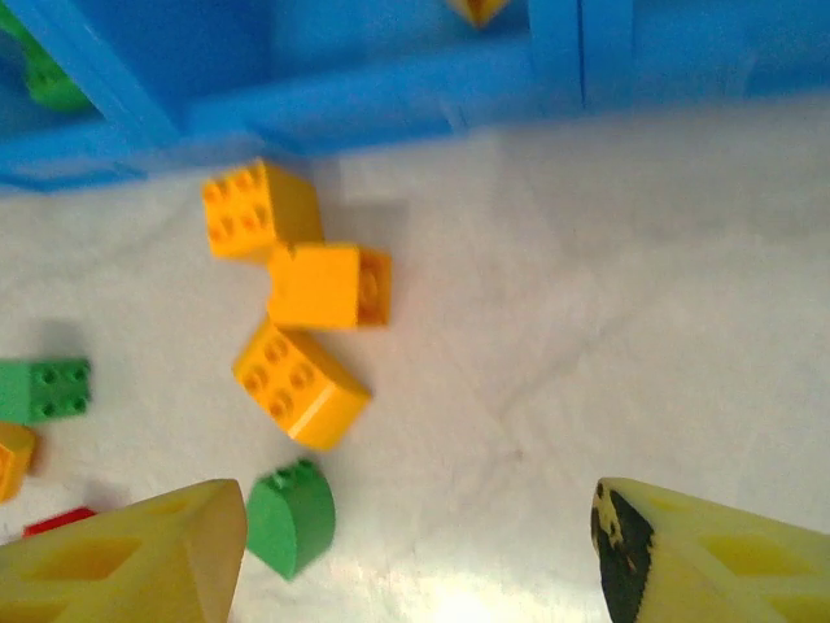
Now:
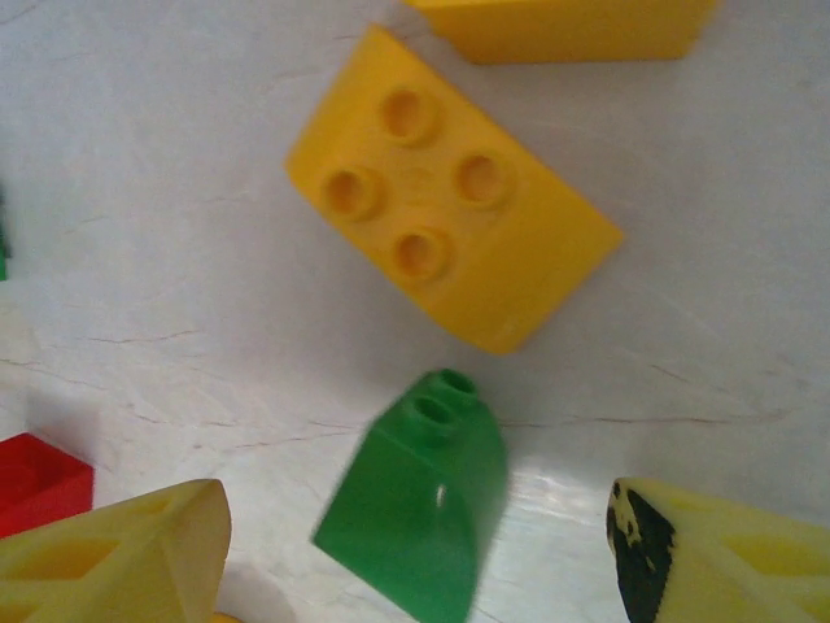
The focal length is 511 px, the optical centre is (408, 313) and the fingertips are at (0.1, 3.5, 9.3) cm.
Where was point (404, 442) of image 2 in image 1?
[271, 490]
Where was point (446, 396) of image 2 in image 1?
[296, 470]
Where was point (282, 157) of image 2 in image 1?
[229, 362]
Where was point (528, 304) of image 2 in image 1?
[328, 427]
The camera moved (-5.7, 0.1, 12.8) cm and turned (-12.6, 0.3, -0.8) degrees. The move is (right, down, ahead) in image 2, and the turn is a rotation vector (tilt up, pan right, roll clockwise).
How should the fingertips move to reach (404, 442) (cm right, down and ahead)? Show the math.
In image 1: (271, 490)
Lens distortion: small
With the camera's turn undone = (271, 490) rotated by (12.6, -0.3, 0.8) degrees = (273, 370)
Parallax in x = 273 − 404 = -131 px
Pixels from centre = 273 − 408 = -135 px
Depth = (focal length × move right − pixels from centre × move ahead) ÷ parallax = (511 × (-5.7) − (-135) × 12.8) ÷ (-131) = (-2912.7 − (-1728)) ÷ (-131) = -1184.7 ÷ (-131) = 9.0 cm
Right of the camera = (x − centre x) × depth ÷ focal length = (404 − 408) × 9.0 ÷ 511 = -0.1 cm
Down from the camera = (y − centre y) × depth ÷ focal length = (442 − 313) × 9.0 ÷ 511 = 2.3 cm
From the fingertips = (right, down, depth) − fingertips = (-0.1, 2.3, 9.0) − (0.1, 3.5, 9.3) = (-0.2, -1.2, -0.3) cm
Is that point where the fingertips would close? maybe
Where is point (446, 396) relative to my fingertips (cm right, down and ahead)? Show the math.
In image 1: (296, 470)
Lens distortion: small
With the camera's turn undone = (296, 470) rotated by (12.6, -0.3, 0.8) degrees = (296, 352)
Parallax in x = 296 − 446 = -150 px
Pixels from centre = 296 − 408 = -112 px
Depth = (focal length × move right − pixels from centre × move ahead) ÷ parallax = (511 × (-5.7) − (-112) × 12.8) ÷ (-150) = (-2912.7 − (-1433.6)) ÷ (-150) = -1479.1 ÷ (-150) = 9.9 cm
Right of the camera = (x − centre x) × depth ÷ focal length = (446 − 408) × 9.9 ÷ 511 = 0.7 cm
Down from the camera = (y − centre y) × depth ÷ focal length = (396 − 313) × 9.9 ÷ 511 = 1.6 cm
From the fingertips = (right, down, depth) − fingertips = (0.7, 1.6, 9.9) − (0.1, 3.5, 9.3) = (0.6, -1.9, 0.6) cm
Is that point where the fingertips would close? maybe
